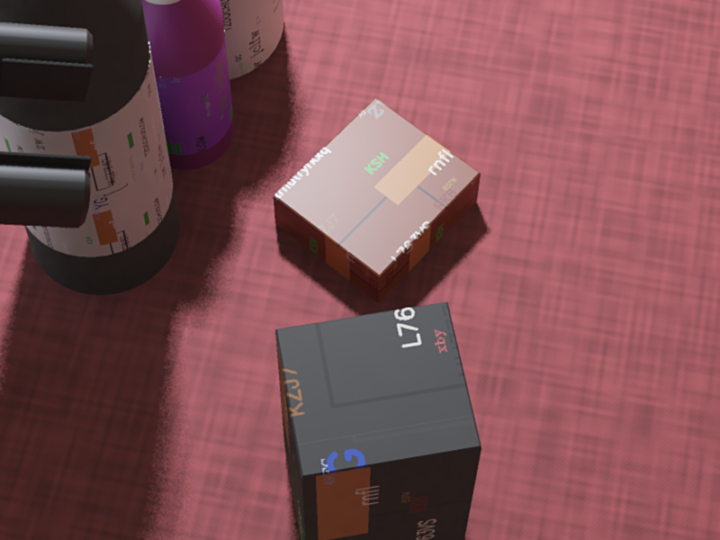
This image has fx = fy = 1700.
Find the distance between the box near <376, 199> and the camera. Give it in centimetres. A rough figure will do. Return JSON.
Answer: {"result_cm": 84}
How much is the distance from the box near <376, 199> to the point at <364, 270>? Give it in centimetres. A rough figure will do. Return JSON.
Answer: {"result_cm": 4}
Which is nearer in depth, the point at <131, 227> or the point at <394, 399>? Return JSON.
Answer: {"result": "point at <394, 399>"}
Is the point at <364, 270> less than 150 cm away from where the picture was taken? Return JSON.
Answer: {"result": true}
